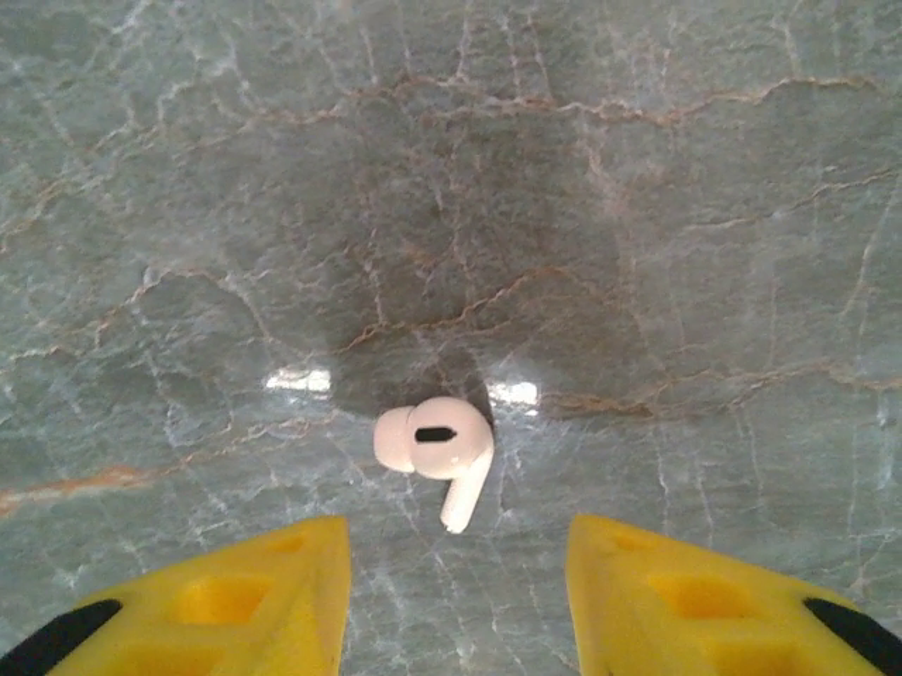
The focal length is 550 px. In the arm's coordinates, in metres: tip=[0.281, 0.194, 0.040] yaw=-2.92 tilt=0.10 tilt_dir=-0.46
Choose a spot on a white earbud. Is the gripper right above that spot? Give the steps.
White earbud: at (437, 440)
Going straight down, the gripper lands at: (465, 481)
Offset right in the image ≈ -0.005 m
Offset up in the image ≈ 0.010 m
Image right, in the arm's axes = (cos(yaw), sin(yaw)) = (cos(-2.92), sin(-2.92)) = (-0.976, -0.220)
Image up, in the arm's axes = (-sin(yaw), cos(yaw)) = (0.220, -0.976)
Move = offset right × image right + offset up × image up = -0.005 × (-0.976, -0.220) + 0.010 × (0.220, -0.976) = (0.007, -0.009) m
Target = tip + move = (0.281, 0.194) + (0.007, -0.009) = (0.288, 0.185) m
Distance to move = √(0.007² + (-0.009)²) = 0.011 m
Lined up (within 0.02 m)? 0.011 < 0.02, so yes
